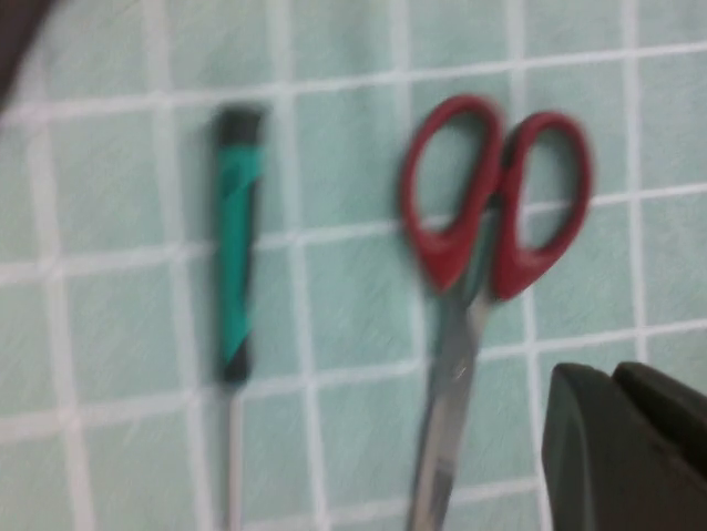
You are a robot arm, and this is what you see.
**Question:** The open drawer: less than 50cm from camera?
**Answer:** I can't see the open drawer here.

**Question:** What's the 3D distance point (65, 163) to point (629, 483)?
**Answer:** Around 21.4cm, point to point.

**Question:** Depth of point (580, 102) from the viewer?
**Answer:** It's 24.5cm away.

